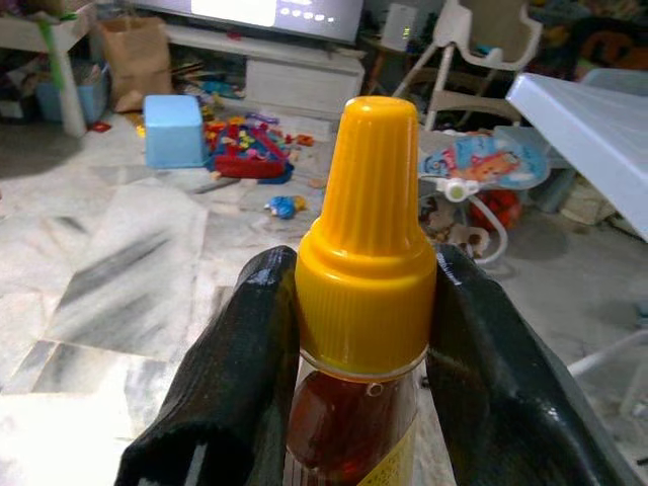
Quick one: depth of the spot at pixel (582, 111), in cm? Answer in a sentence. The spot at pixel (582, 111) is at a depth of 56.4 cm.
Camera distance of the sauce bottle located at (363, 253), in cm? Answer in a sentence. The range from the camera to the sauce bottle located at (363, 253) is 7.1 cm.
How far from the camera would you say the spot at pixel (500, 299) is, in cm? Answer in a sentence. Along the camera's viewing axis, the spot at pixel (500, 299) is 7.2 cm out.
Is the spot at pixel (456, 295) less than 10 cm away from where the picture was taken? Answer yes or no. yes
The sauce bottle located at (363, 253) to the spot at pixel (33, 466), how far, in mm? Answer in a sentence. The real-world distance between the sauce bottle located at (363, 253) and the spot at pixel (33, 466) is approximately 972 mm.
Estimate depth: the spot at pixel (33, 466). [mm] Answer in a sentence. Looking through the camera, the spot at pixel (33, 466) is about 762 mm away.
